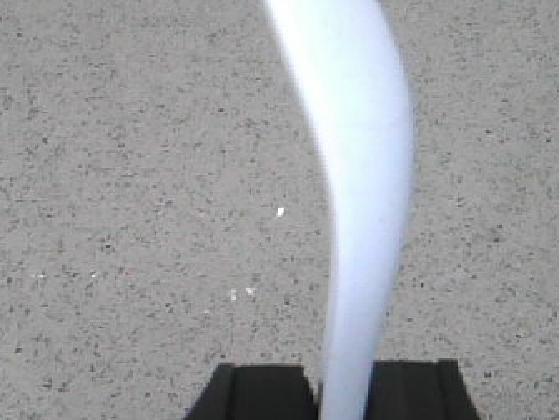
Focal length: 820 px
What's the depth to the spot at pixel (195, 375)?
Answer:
35.9 cm
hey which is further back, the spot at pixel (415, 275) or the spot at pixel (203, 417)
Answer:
The spot at pixel (415, 275)
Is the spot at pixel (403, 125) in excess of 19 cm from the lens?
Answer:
No
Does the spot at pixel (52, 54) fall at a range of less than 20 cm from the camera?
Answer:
No
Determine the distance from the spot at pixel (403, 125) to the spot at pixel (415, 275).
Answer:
29.8 cm
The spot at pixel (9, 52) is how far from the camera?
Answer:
45.4 cm
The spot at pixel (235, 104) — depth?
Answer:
44.0 cm
